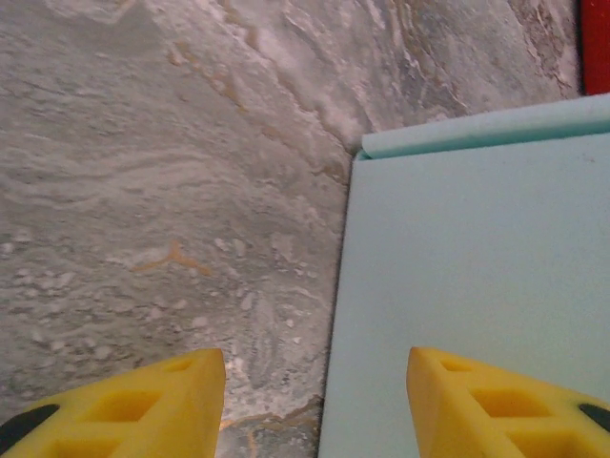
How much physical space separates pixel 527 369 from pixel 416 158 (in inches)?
2.61

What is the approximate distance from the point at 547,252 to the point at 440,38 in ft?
0.416

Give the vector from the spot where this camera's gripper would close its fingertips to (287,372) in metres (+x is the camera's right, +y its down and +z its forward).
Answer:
(-0.009, 0.013, 0.032)

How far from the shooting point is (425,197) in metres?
0.115

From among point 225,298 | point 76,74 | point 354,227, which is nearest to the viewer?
point 76,74

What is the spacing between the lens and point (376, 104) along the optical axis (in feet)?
0.484

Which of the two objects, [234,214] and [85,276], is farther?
[234,214]

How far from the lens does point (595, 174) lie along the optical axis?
0.283 ft

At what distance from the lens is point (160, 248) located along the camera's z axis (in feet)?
0.321

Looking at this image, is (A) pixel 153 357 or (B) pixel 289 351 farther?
(B) pixel 289 351

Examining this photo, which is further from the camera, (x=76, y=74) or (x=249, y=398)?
(x=249, y=398)

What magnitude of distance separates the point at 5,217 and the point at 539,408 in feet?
0.360

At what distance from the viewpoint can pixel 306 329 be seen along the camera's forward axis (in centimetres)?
12.9

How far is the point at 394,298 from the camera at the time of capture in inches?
4.62

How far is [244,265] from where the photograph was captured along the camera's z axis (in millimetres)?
113

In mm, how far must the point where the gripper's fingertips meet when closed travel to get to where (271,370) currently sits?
32

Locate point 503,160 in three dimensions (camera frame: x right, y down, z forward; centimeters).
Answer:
(5.2, -1.9, 10.0)

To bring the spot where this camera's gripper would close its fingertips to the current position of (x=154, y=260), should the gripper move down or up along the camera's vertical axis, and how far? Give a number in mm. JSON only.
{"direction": "up", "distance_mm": 27}

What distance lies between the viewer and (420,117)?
166 mm

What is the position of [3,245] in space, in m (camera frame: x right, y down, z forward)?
(-0.064, 0.003, 0.077)

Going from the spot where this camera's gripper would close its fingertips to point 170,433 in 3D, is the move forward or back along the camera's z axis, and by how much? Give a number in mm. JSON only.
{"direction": "back", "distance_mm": 31}

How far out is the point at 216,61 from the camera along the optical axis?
10.6cm

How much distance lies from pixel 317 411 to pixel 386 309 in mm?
47

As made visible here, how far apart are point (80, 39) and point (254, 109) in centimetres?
4.7

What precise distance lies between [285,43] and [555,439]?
4.76 inches

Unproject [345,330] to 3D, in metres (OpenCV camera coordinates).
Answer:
(0.012, 0.035, 0.130)

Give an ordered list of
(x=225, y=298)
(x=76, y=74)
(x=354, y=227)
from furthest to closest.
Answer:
(x=354, y=227) → (x=225, y=298) → (x=76, y=74)
